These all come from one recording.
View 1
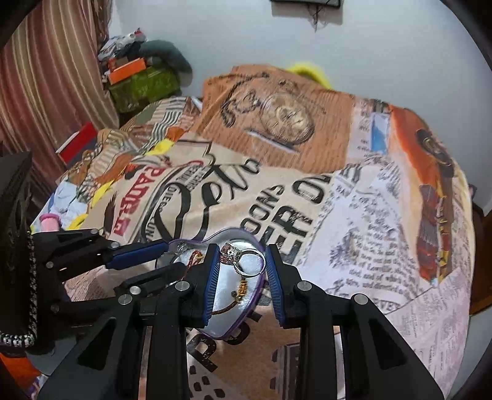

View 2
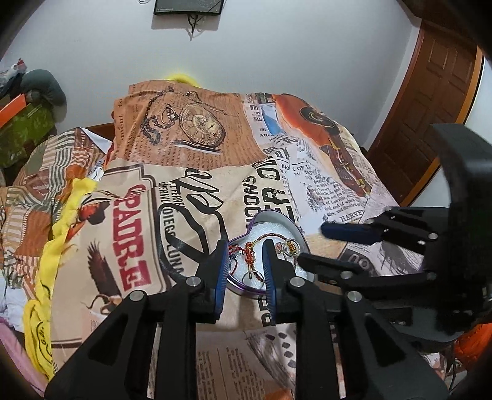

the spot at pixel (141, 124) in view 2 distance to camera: 34.7 cm
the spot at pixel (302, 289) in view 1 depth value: 7.5 cm
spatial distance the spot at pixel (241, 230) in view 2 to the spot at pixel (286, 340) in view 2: 14.3 cm
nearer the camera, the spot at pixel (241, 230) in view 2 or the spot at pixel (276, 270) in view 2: the spot at pixel (276, 270) in view 2
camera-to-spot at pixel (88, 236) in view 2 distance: 16.2 cm
